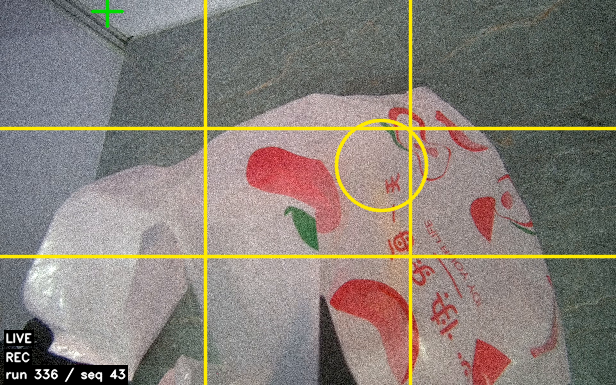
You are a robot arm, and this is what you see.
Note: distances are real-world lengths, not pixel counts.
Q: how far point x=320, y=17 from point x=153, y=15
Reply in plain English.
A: Point x=320, y=17 and point x=153, y=15 sit about 44.2 cm from each other.
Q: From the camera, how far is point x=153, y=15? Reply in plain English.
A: The z-distance from the camera to point x=153, y=15 is 52.8 cm.
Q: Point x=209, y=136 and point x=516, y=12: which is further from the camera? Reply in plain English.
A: Measured from the camera, the farther of point x=209, y=136 and point x=516, y=12 is point x=209, y=136.
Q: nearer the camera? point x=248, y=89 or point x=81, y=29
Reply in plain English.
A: Measured from the camera, the closer of point x=248, y=89 and point x=81, y=29 is point x=248, y=89.
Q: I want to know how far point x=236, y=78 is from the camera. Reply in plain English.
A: The estimated depth of point x=236, y=78 from the camera is 42.3 cm.
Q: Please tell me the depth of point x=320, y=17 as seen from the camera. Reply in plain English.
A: The camera depth at point x=320, y=17 is 38.4 cm.
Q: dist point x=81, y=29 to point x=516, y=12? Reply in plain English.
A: Measured point to point, point x=81, y=29 and point x=516, y=12 are 89.8 cm apart.
